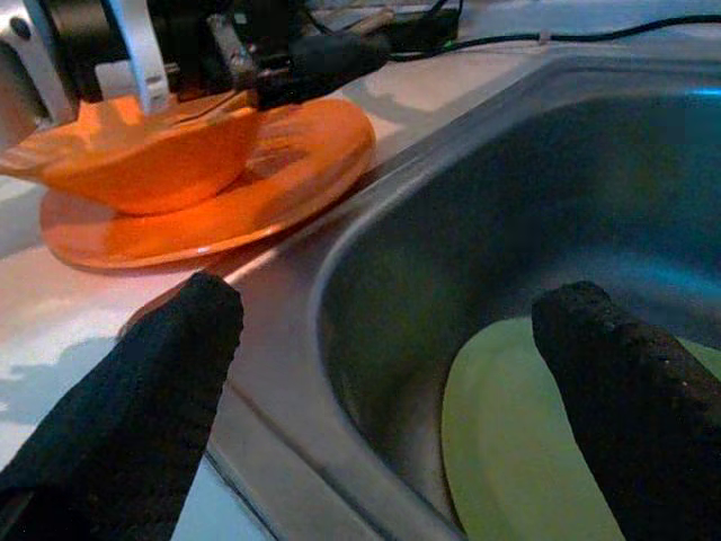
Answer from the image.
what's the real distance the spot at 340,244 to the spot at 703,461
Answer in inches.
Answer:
Roughly 7.9 inches.
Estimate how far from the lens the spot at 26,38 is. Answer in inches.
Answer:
It's 6.2 inches away.
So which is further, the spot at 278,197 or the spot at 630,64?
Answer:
The more distant is the spot at 630,64.
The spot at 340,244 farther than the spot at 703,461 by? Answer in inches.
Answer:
Approximately 7.4 inches.
